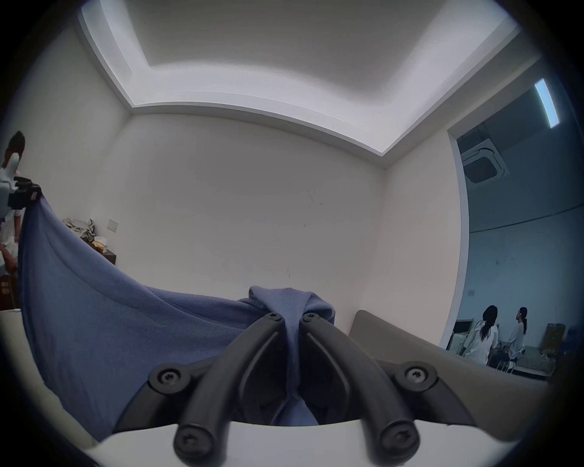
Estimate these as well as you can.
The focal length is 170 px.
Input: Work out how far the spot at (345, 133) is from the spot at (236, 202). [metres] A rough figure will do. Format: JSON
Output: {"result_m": 1.2}
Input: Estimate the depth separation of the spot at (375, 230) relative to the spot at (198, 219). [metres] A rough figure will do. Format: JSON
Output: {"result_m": 0.2}
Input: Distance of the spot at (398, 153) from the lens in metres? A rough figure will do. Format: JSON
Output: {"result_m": 1.3}
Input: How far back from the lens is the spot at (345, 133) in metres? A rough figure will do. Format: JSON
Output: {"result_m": 1.4}
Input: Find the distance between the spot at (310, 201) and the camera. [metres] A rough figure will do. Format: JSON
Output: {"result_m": 1.4}
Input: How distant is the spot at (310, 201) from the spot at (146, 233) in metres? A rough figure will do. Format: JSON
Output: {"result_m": 1.5}
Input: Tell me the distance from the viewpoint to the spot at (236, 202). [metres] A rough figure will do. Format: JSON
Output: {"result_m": 1.3}
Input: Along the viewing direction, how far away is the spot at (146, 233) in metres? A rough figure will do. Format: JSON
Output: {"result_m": 1.2}
